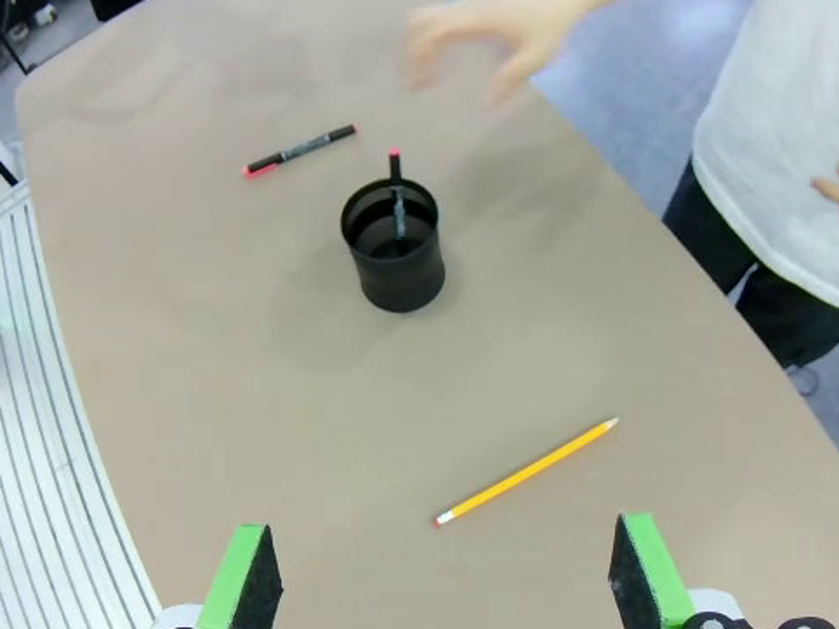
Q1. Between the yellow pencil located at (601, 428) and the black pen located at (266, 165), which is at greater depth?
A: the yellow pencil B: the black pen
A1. B

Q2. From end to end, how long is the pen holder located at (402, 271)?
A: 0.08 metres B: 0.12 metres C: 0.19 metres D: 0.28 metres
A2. B

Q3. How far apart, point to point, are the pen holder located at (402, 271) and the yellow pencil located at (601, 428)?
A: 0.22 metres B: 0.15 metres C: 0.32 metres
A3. A

